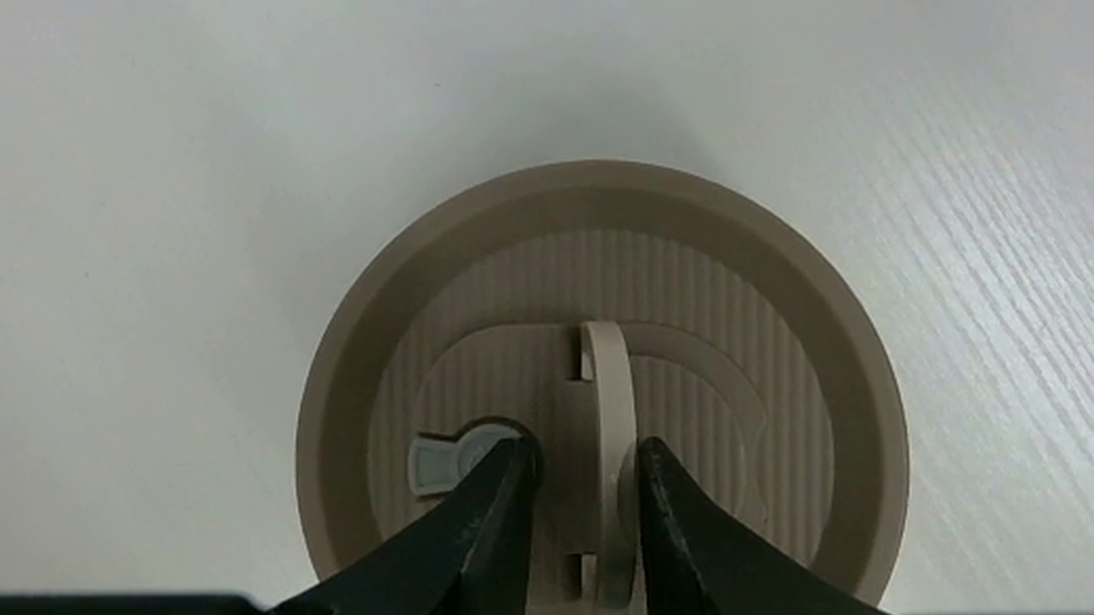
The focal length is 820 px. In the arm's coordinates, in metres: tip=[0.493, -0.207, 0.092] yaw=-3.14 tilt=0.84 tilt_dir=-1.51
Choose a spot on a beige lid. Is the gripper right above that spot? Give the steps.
Beige lid: at (756, 357)
Spot straight below the gripper: (579, 458)
Gap right in the image ≈ 0.033 m
Gap up in the image ≈ 0.019 m
Image right, in the arm's axes = (cos(yaw), sin(yaw)) = (cos(-3.14), sin(-3.14)) = (-1.000, -0.002)
Image up, in the arm's axes = (-sin(yaw), cos(yaw)) = (0.002, -1.000)
Move = gap right × image right + gap up × image up = 0.033 × (-1.000, -0.002) + 0.019 × (0.002, -1.000) = (-0.033, -0.019) m
Target = tip + move = (0.493, -0.207) + (-0.033, -0.019) = (0.460, -0.226) m
Length of the move = √((-0.033)² + (-0.019)²) = 0.038 m
Lined up (within 0.02 m)? 0.038 ≥ 0.02, so no
